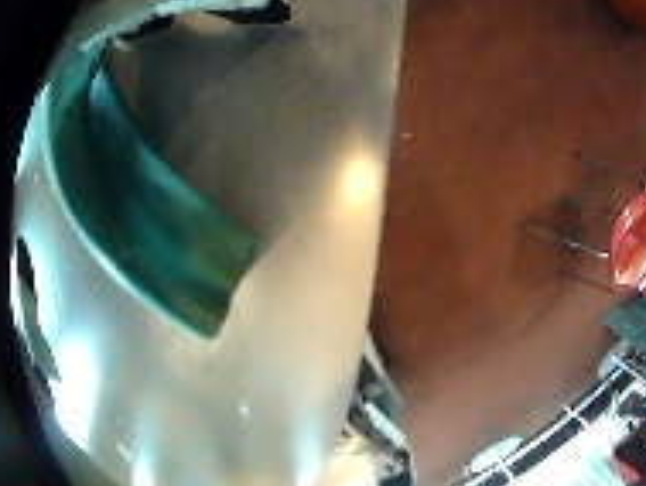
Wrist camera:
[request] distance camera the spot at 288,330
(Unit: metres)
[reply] approximately 0.118 metres
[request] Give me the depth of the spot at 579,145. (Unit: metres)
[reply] approximately 0.700 metres
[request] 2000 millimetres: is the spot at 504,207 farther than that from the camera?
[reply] no
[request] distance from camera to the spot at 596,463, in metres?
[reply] approximately 1.098 metres
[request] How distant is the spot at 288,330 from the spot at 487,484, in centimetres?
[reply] approximately 363.3 centimetres
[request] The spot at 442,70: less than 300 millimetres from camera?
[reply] no
